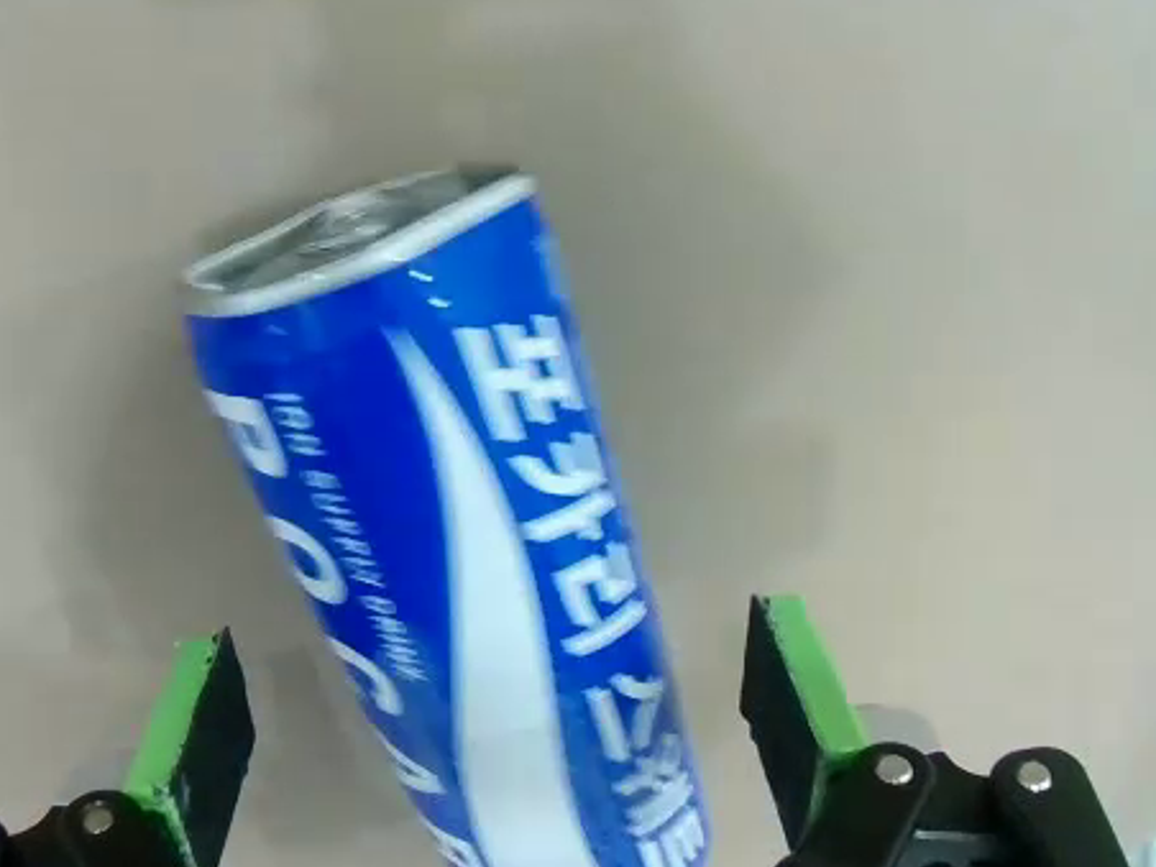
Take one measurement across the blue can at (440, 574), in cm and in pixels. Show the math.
Real size ≈ 4.6 cm
Edge pixels: (316, 609), (627, 523)
Size in pixels = sqrt((627 - 316)^2 + (609 - 523)^2) = 323 px
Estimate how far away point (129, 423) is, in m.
0.16
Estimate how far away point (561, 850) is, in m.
0.14
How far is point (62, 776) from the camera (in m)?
0.18
